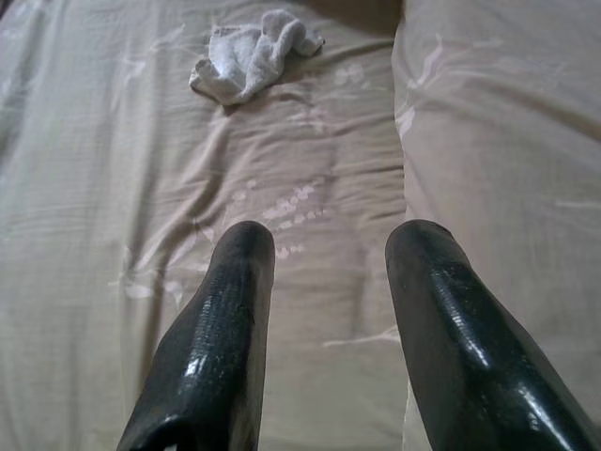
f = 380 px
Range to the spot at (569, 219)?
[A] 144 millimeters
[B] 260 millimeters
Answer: B
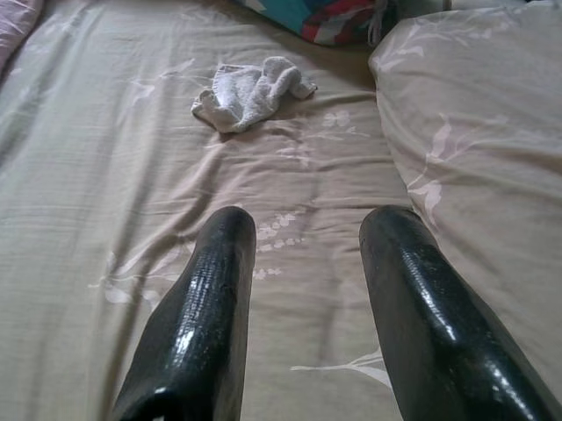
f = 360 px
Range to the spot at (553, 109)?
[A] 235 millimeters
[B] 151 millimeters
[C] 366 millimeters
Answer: C
